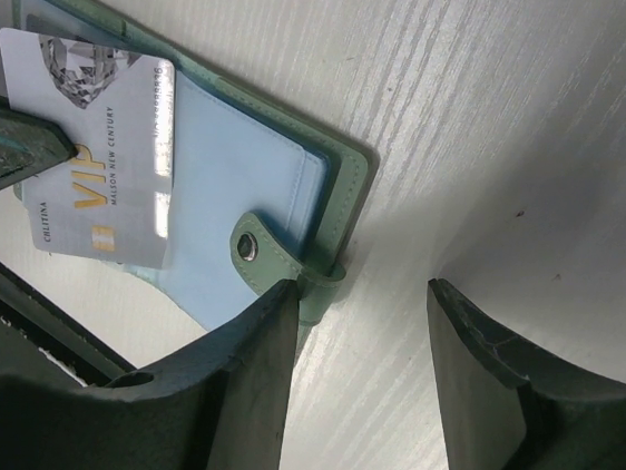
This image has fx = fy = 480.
> is the white credit card seen at (95, 87) on the gripper's right side
No.
> How much farther forward along the gripper's axis is the white credit card seen at (95, 87) than the fingertips? (Unit: metres)
0.058 m.
